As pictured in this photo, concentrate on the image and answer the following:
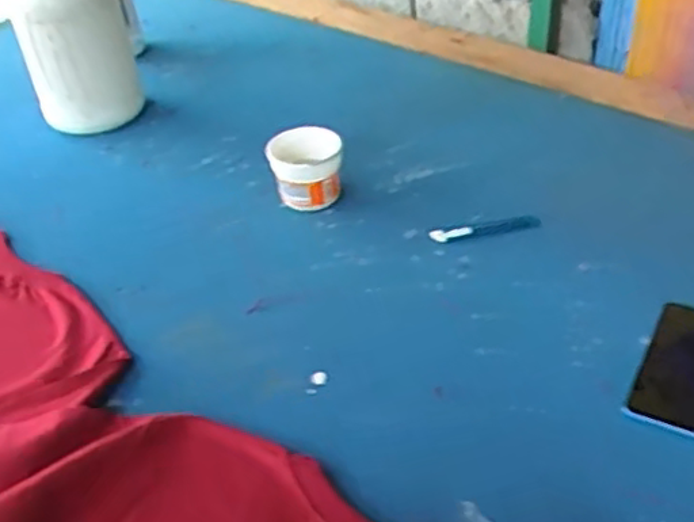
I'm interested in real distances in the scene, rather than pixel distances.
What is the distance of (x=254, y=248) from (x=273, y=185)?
0.110 meters

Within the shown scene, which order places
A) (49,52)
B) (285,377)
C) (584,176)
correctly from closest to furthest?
1. (285,377)
2. (584,176)
3. (49,52)

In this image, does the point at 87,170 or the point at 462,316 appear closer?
the point at 462,316

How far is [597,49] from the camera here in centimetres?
143.9

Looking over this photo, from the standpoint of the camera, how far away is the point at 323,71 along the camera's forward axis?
1363 millimetres

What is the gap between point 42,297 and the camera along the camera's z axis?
945 millimetres

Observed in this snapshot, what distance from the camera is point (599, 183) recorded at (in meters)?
1.057

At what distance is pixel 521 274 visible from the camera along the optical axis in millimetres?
932

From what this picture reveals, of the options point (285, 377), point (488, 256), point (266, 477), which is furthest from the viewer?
point (488, 256)

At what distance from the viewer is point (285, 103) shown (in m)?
1.283

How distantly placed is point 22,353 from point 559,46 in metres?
1.076

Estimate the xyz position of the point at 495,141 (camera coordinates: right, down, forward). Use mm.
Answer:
(213, -171, 1149)

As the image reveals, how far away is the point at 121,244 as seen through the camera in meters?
1.080

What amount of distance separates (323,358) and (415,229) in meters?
0.237

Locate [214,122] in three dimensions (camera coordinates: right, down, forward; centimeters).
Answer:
(-21.0, -22.0, 129.2)

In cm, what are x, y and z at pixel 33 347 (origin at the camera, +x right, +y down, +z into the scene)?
(-33.2, 9.2, 86.9)

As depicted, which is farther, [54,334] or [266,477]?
[54,334]

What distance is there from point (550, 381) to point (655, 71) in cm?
68.7

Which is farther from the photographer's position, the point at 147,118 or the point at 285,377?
the point at 147,118

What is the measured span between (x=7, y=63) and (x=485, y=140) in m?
0.813

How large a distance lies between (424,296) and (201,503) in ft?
1.128

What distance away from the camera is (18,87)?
4.433 feet

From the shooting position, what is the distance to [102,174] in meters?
1.187
